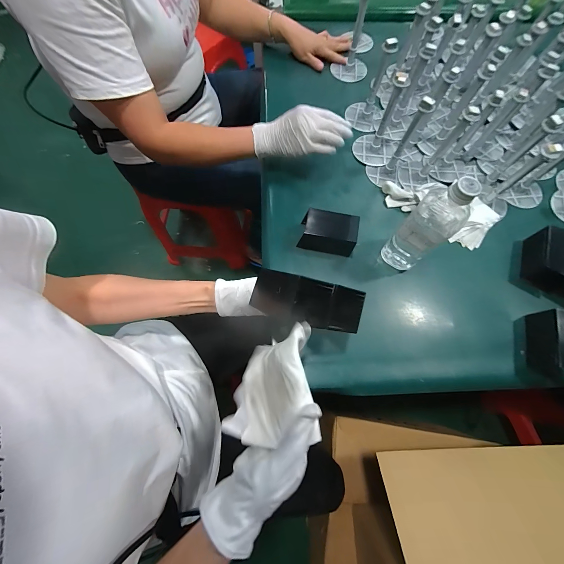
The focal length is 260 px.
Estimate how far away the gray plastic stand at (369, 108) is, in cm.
54.3
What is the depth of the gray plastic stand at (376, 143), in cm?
51.3
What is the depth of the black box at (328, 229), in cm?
47.7
